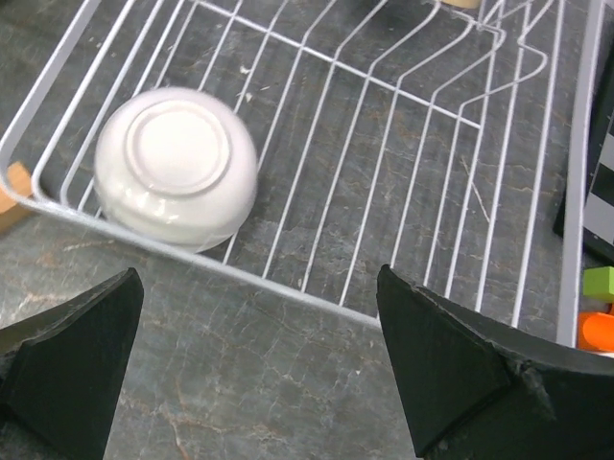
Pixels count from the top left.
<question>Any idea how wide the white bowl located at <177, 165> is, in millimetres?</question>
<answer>approx. 100 millimetres</answer>
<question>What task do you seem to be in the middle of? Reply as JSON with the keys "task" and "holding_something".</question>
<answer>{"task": "placing a bowl in a wire dish rack or picking one up from it", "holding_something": false}</answer>
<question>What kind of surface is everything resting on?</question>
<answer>A dark grey, marble-patterned surface</answer>
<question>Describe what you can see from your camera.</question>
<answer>A white wire rack sits on a dark grey surface with pale, marble-like veins, and a glossy white bowl lies upside down at its left side. Two dark gripper fingers reach in from the bottom, open and empty. Along the right edge there are parts of a black object with grey and white patches, plus some small green and orange items.</answer>
